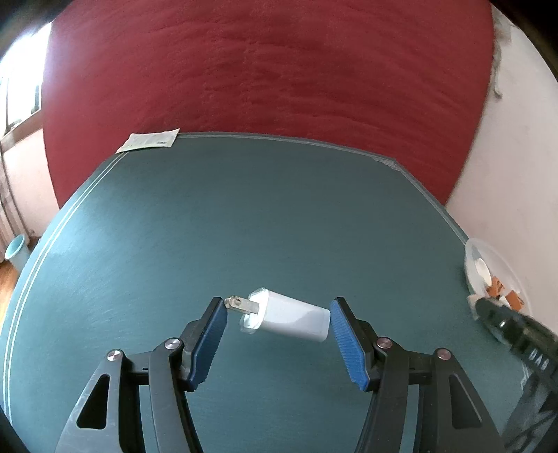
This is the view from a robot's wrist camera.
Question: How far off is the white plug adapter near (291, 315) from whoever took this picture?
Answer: Maybe 11.4 centimetres.

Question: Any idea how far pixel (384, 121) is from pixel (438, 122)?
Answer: Estimated: 26.4 centimetres.

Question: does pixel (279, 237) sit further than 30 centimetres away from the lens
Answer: Nope

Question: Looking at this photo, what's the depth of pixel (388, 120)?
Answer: Somewhere near 52.8 centimetres.

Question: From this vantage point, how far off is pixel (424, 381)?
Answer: About 6.0 centimetres from the camera.

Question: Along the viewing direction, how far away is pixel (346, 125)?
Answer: About 53.8 centimetres from the camera.

